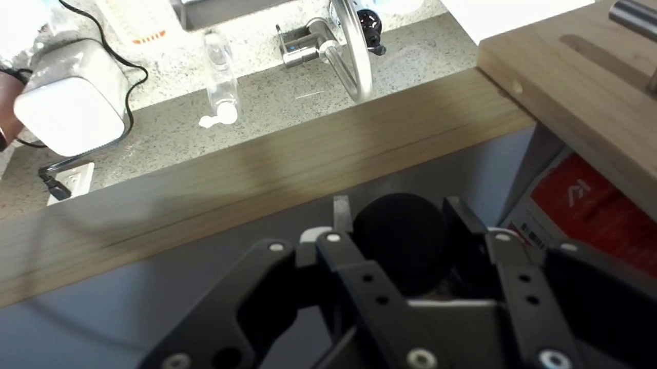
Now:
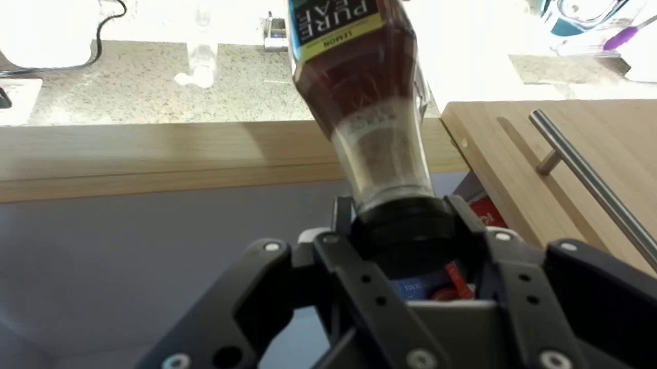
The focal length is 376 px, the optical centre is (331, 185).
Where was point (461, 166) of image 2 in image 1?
[522, 122]
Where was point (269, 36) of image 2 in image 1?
[285, 51]
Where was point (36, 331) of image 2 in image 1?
out of view
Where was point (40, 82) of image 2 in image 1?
[92, 165]
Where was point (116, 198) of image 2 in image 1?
[73, 286]
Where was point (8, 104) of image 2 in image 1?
[68, 194]
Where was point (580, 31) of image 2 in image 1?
out of view
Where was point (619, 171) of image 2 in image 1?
out of view
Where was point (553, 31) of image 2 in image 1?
out of view
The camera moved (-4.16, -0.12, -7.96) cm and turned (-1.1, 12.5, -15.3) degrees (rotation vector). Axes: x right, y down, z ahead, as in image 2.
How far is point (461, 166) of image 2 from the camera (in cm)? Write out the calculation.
In image 1: (522, 122)
Lens distortion: small
Corrected for the turn = (522, 122) rotated by (1.1, -12.5, 15.3) degrees = (438, 158)
Shift in x = 438 − 461 = -23 px
Pixels from centre = 438 − 331 = 107 px
Depth = (focal length × move right − pixels from centre × move ahead) ÷ shift = (376 × (-4.16) − 107 × (-7.96)) ÷ (-23) = (-1564.16 − (-851.72)) ÷ (-23) = -712.44 ÷ (-23) = 31.0 cm
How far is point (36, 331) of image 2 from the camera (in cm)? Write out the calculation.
In image 1: out of view, so can't triangulate
Depth ≈ 34.4 cm
